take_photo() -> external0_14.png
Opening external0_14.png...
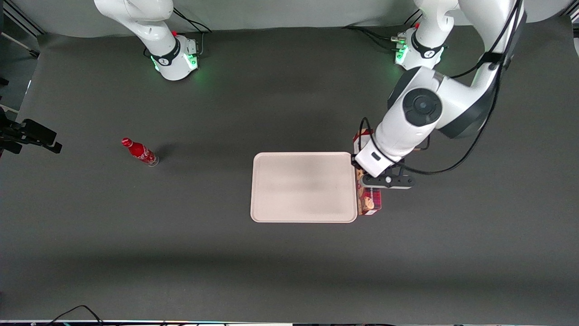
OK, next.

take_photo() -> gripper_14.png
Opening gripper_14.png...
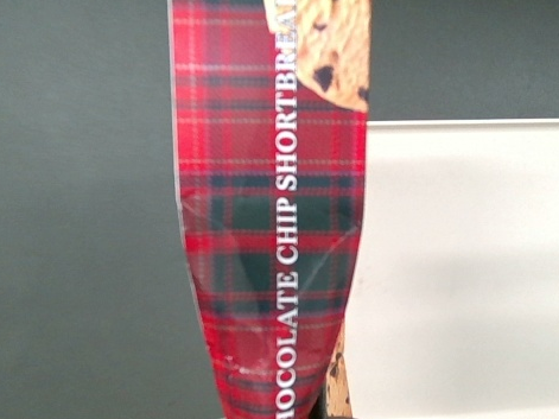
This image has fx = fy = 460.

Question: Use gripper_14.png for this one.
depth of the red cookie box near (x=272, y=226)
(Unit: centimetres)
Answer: 10.0 cm

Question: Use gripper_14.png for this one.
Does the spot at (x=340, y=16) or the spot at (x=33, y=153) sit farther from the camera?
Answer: The spot at (x=33, y=153)

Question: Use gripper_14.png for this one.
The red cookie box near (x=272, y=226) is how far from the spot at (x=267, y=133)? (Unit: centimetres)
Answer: 2.0 cm

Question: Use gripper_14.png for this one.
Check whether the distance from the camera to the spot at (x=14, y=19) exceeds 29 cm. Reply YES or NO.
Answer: YES

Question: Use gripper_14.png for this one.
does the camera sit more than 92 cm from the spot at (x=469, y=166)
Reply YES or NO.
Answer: NO

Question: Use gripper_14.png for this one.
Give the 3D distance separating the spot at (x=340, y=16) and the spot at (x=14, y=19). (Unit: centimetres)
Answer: 36.3 cm

